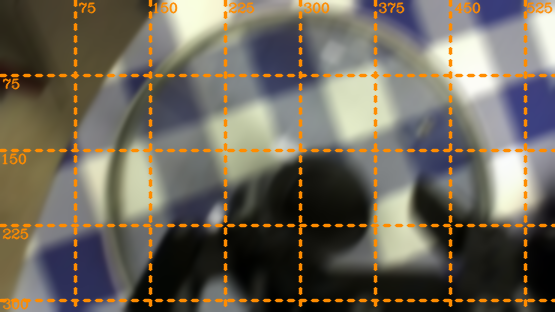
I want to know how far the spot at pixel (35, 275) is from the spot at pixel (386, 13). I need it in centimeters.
28.1

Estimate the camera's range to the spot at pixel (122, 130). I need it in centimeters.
19.7

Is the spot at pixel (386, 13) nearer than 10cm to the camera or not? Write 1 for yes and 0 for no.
0

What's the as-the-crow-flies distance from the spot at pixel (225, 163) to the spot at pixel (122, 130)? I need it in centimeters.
6.7

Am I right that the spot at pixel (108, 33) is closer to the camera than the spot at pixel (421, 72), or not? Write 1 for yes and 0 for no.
0

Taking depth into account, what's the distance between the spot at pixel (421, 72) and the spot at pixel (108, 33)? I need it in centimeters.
95.0

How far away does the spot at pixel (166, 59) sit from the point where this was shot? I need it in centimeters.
20.0

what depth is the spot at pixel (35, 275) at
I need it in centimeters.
19.5

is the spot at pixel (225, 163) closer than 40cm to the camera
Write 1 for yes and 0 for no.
1

